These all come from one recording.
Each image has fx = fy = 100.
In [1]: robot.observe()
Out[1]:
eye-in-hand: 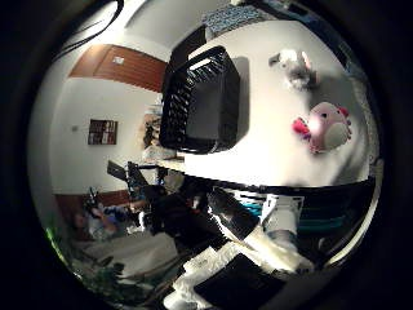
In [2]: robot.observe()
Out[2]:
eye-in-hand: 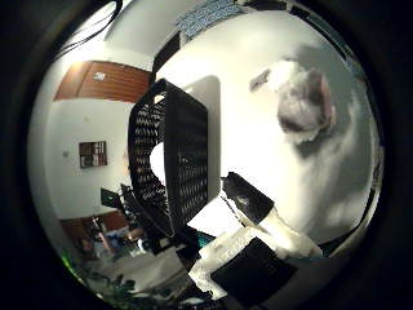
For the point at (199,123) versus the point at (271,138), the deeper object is the point at (199,123).
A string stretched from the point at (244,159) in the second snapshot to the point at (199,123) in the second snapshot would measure 135 millimetres.
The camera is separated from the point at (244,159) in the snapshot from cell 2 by 208 millimetres.
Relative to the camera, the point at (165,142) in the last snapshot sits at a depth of 148 millimetres.
